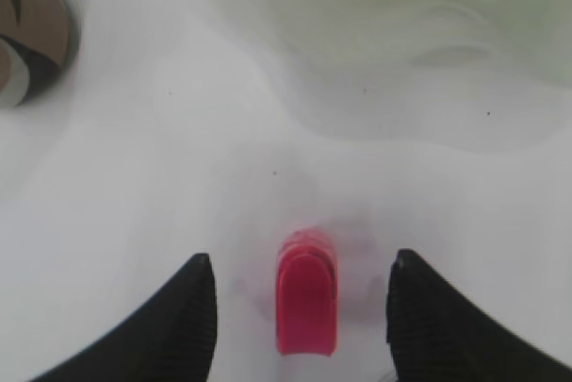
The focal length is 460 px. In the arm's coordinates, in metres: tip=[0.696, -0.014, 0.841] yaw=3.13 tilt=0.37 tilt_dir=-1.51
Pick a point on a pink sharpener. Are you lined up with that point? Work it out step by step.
Pink sharpener: pixel (307, 303)
Spot straight below the gripper: (299, 247)
Offset right in the picture ≈ 0.002 m
Offset up in the picture ≈ -0.017 m
Picture right, in the arm's axes = (cos(yaw), sin(yaw)) = (cos(3.13), sin(3.13)) = (-1.000, 0.012)
Picture up, in the arm's axes = (-sin(yaw), cos(yaw)) = (-0.012, -1.000)
Move = offset right × picture right + offset up × picture up = 0.002 × (-1.000, 0.012) + (-0.017) × (-0.012, -1.000) = (-0.002, 0.017) m
Goal = tip + move = (0.696, -0.014) + (-0.002, 0.017) = (0.694, 0.003) m
Distance to move = √((-0.002)² + 0.017²) = 0.017 m
Lined up (within 0.02 m)? 0.017 < 0.02, so yes
